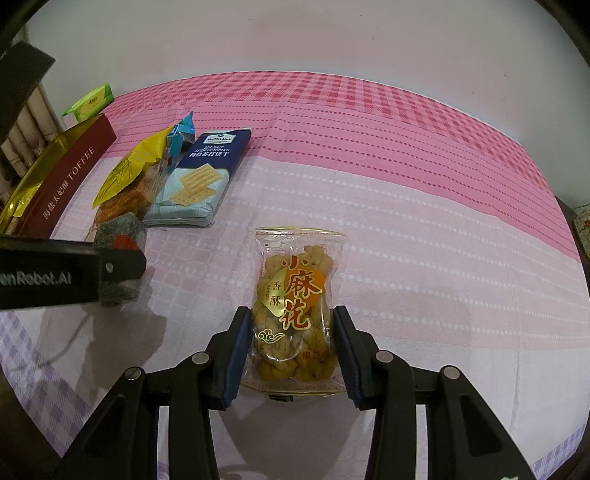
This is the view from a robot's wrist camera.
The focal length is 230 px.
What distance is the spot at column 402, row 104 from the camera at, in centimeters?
29.1 cm, roughly.
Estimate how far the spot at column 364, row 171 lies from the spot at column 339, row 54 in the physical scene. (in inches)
The distance is about 12.0 in.
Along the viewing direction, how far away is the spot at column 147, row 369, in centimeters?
Looks like 10.3 cm.
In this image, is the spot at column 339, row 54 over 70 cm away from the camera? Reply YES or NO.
NO
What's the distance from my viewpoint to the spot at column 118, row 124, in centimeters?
Somewhere near 29.4 cm.
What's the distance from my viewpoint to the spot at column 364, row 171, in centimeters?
19.3 cm or so.
